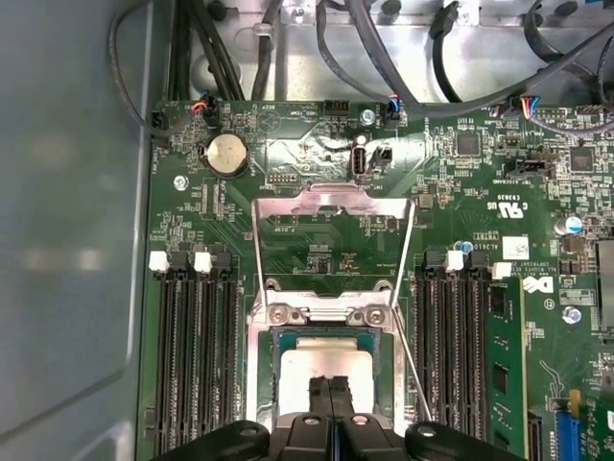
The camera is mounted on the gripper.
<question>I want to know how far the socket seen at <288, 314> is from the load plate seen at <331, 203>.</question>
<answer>about 0.057 m</answer>
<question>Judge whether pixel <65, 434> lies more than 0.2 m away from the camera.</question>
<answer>nope</answer>
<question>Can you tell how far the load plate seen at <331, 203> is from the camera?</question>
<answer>about 0.187 m</answer>
